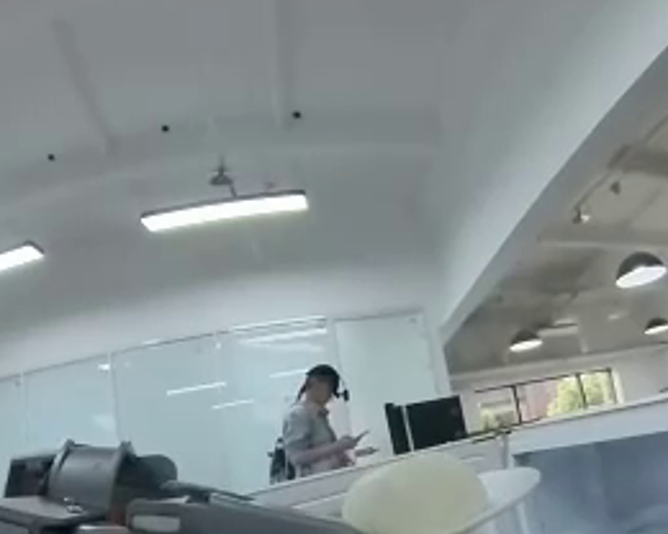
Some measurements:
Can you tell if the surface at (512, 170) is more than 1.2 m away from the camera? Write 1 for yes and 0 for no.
1

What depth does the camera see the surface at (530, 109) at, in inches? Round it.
~81 in.

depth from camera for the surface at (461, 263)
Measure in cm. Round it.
~326 cm.

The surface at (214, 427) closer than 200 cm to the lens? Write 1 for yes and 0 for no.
0

